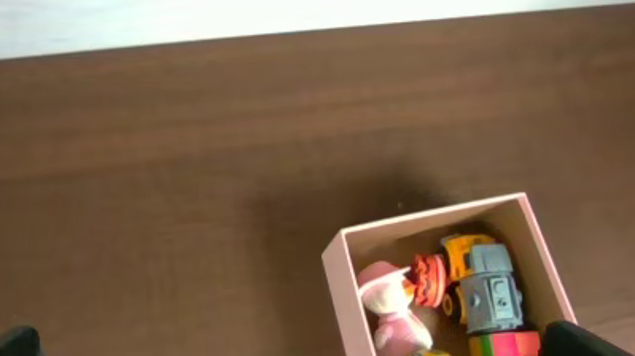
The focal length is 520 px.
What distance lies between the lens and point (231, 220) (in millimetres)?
554

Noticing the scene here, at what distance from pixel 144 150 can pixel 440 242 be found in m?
0.335

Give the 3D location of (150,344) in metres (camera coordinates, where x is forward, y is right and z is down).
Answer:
(0.498, -0.163, 0.162)

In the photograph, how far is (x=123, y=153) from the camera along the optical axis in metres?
0.563

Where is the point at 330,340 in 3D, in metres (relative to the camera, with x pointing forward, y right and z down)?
(0.525, 0.012, 0.164)

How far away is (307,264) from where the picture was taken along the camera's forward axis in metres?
0.550

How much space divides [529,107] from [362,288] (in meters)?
0.341

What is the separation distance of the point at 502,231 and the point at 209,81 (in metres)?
0.367

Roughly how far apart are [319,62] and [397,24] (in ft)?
0.409

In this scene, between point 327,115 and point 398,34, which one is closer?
point 327,115

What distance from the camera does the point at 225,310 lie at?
52.0 centimetres

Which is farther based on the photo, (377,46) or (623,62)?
(623,62)

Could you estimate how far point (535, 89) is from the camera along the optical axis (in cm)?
67.6

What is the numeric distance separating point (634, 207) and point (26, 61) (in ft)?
2.440

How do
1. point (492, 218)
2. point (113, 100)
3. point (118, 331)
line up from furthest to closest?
point (113, 100), point (492, 218), point (118, 331)

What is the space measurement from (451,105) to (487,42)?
11.9 centimetres

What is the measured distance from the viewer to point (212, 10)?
586mm

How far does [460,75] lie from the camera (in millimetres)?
667

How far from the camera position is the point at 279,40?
647 millimetres

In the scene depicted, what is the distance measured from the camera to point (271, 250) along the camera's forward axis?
0.549 metres

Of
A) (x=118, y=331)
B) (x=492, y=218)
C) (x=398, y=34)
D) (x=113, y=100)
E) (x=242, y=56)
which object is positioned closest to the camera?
(x=118, y=331)

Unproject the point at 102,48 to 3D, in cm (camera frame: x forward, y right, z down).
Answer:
(60.6, -25.8, -15.5)

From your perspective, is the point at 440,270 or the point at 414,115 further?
the point at 414,115
